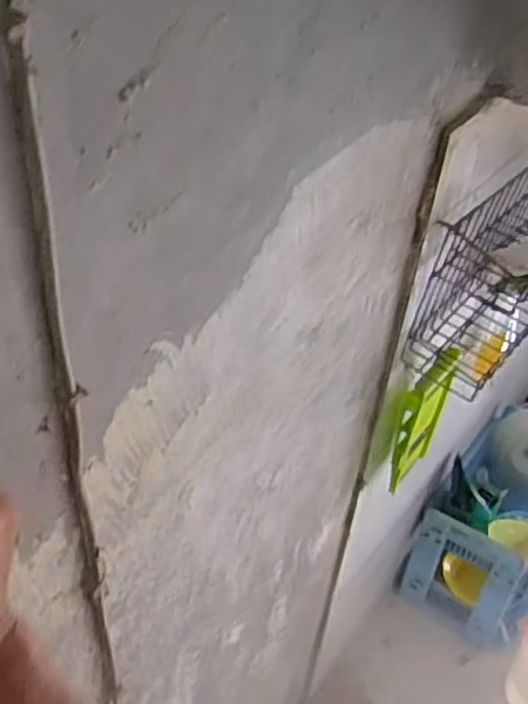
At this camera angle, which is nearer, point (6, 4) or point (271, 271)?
point (6, 4)

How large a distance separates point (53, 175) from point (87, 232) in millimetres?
47

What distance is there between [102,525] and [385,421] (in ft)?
1.827

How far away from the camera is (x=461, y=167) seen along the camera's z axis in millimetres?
835

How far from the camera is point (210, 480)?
0.686m

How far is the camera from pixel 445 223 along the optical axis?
847mm

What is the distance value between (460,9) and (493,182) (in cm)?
27.0

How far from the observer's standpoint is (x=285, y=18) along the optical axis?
0.472 m

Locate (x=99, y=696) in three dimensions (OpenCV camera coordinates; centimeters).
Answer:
(-15.9, 33.1, 68.2)

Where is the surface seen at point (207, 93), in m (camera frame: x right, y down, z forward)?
(-0.034, -0.149, 0.439)

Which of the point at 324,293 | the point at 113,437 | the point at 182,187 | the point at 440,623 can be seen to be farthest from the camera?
the point at 440,623

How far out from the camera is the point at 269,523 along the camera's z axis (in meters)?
0.870

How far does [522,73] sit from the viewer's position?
2.583 ft

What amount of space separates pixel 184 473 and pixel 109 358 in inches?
7.98

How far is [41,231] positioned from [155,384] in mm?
186

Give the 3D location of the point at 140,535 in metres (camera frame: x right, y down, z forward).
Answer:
(-0.107, 0.158, 0.619)

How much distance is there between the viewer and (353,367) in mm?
879

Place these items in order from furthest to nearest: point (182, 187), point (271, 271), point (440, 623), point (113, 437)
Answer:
point (440, 623)
point (271, 271)
point (113, 437)
point (182, 187)

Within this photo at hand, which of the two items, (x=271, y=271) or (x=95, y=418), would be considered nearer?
(x=95, y=418)

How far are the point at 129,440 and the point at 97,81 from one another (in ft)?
0.852

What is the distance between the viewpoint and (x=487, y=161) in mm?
881

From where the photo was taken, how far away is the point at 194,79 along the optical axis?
42.4 centimetres
